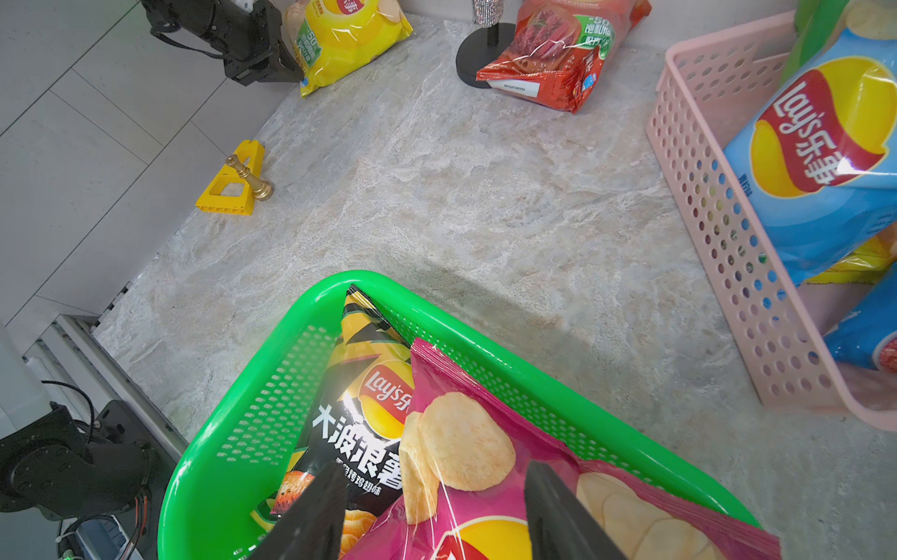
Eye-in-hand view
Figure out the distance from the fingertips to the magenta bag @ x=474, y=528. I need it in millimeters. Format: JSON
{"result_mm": 91}
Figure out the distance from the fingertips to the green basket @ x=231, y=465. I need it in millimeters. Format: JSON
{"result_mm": 274}
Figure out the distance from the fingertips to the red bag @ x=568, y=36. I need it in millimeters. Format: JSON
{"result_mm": 434}
